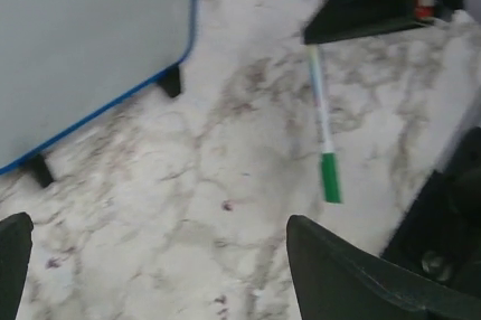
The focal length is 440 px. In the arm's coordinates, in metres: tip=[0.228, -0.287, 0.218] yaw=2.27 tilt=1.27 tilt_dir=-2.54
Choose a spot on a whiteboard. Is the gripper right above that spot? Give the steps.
Whiteboard: pixel (34, 10)
Where the gripper would land: (91, 292)
Error right in the image ~ -0.057 m
Error up in the image ~ 0.145 m
Image right, in the arm's axes = (cos(yaw), sin(yaw)) = (cos(2.27), sin(2.27)) = (-0.644, 0.765)
Image up, in the arm's axes = (-sin(yaw), cos(yaw)) = (-0.765, -0.644)
Move = error right * image right + error up * image up = -0.057 * (-0.644, 0.765) + 0.145 * (-0.765, -0.644) = (-0.074, -0.137) m
New position = tip + move = (0.228, -0.287) + (-0.074, -0.137) = (0.154, -0.424) m
Length of the move = sqrt((-0.074)**2 + (-0.137)**2) = 0.156 m
Lined up (within 0.02 m)? 0.156 >= 0.02, so no
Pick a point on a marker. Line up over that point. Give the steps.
Marker: pixel (329, 167)
Where the gripper would land: (91, 292)
Error right in the image ~ 0.170 m
Error up in the image ~ 0.092 m
Image right, in the arm's axes = (cos(yaw), sin(yaw)) = (cos(2.27), sin(2.27)) = (-0.644, 0.765)
Image up, in the arm's axes = (-sin(yaw), cos(yaw)) = (-0.765, -0.644)
Move = error right * image right + error up * image up = 0.170 * (-0.644, 0.765) + 0.092 * (-0.765, -0.644) = (-0.180, 0.071) m
New position = tip + move = (0.228, -0.287) + (-0.180, 0.071) = (0.048, -0.216) m
Length of the move = sqrt((-0.180)**2 + 0.071**2) = 0.193 m
Lined up before moving (within 0.02 m)? 0.193 >= 0.02, so no
